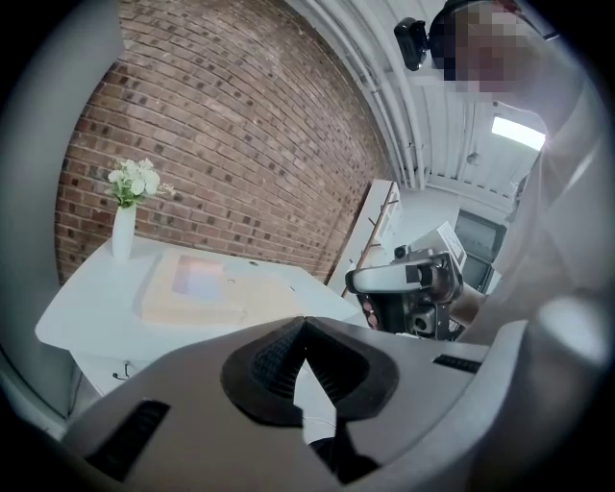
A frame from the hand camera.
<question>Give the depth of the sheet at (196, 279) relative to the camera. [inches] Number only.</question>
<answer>17.4</answer>
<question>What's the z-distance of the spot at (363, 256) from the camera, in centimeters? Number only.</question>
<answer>113.4</answer>
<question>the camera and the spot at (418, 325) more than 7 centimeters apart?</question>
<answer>Yes</answer>
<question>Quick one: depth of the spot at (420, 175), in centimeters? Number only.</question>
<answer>175.8</answer>
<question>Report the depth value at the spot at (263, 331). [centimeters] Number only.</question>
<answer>8.3</answer>
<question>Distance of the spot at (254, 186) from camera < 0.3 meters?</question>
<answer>No</answer>
